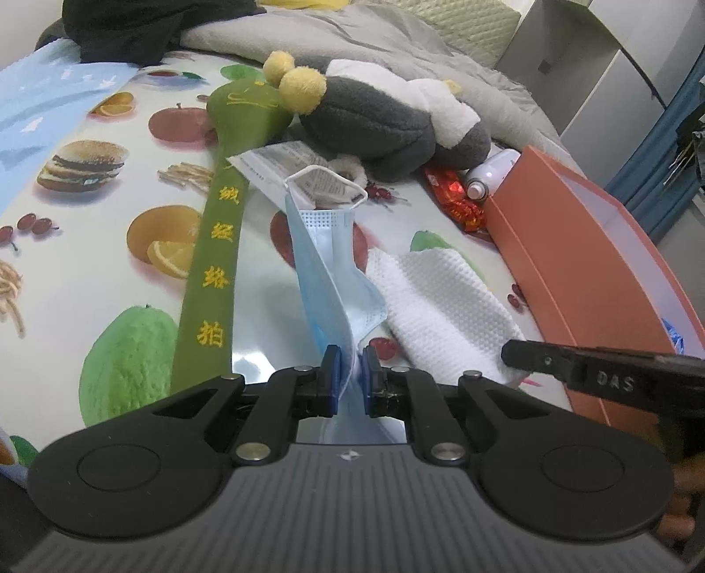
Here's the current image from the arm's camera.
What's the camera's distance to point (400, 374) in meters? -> 0.106
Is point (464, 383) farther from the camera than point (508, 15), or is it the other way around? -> point (508, 15)
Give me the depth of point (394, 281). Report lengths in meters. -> 0.243
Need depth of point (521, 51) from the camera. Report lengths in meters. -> 1.534
